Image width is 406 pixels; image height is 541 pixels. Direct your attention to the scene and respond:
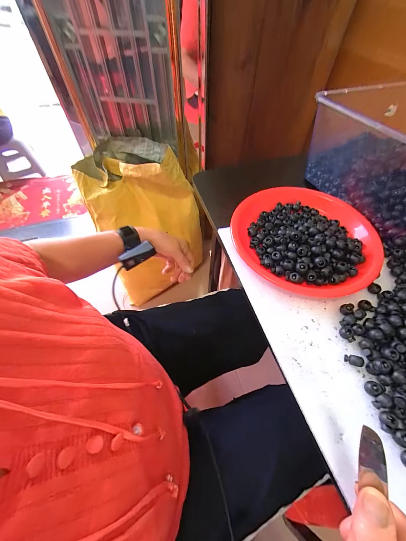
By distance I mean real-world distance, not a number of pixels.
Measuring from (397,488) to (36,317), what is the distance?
373 mm

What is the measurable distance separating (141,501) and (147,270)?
2.795 feet

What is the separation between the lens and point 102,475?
0.566ft

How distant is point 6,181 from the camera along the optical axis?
4.946 feet

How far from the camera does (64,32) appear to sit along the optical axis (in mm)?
601

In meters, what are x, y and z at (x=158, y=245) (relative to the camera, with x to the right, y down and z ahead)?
(-0.096, -0.054, 0.475)

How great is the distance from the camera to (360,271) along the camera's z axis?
32.8cm

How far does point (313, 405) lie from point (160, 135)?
0.909 m

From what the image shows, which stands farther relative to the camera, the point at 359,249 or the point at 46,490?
the point at 359,249

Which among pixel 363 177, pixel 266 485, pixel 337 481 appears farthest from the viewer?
pixel 363 177

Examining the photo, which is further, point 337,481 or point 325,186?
point 325,186

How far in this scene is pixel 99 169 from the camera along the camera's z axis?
2.669 feet

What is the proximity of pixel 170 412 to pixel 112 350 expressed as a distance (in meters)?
0.135

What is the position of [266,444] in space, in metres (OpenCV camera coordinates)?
(0.102, 0.277, 0.354)

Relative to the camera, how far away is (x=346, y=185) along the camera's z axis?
15.75 inches

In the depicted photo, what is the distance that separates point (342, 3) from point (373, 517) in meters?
1.259

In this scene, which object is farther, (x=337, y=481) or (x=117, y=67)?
(x=117, y=67)

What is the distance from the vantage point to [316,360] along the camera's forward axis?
273 millimetres

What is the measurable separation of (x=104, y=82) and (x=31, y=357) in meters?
0.865

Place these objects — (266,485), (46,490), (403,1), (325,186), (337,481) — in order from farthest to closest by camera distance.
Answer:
(403,1)
(325,186)
(266,485)
(337,481)
(46,490)

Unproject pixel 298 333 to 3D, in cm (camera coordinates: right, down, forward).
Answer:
(12.5, 8.2, 29.1)

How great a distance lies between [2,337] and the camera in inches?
6.90

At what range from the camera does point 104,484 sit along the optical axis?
0.560 ft
